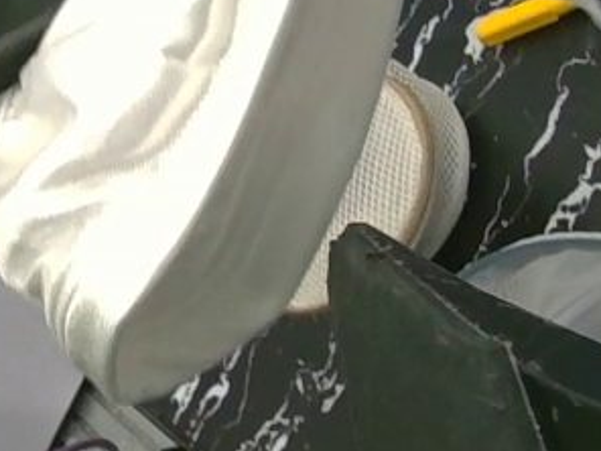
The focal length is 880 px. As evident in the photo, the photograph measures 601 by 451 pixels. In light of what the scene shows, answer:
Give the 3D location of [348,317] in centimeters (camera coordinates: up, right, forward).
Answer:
(-1.4, 0.6, 14.0)

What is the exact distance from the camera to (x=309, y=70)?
0.433ft

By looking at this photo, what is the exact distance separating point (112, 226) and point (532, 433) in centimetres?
8.4

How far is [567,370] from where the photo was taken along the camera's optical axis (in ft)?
0.294

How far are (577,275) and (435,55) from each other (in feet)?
1.111

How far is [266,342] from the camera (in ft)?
2.213

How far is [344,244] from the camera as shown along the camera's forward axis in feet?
0.469

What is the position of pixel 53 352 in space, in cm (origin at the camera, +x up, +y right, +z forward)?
(-11.9, -22.9, 80.4)

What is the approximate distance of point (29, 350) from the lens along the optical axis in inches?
31.07

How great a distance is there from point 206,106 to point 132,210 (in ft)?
0.074

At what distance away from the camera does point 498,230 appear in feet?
1.858

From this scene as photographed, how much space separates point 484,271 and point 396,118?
17.9 centimetres

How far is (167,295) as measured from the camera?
14.2 cm

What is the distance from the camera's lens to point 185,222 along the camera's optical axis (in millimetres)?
136

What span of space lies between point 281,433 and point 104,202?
0.496 m

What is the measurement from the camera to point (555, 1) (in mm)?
591

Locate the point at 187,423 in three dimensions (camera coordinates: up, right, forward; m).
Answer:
(-0.155, -0.091, 0.704)

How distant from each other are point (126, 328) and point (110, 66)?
0.148 ft
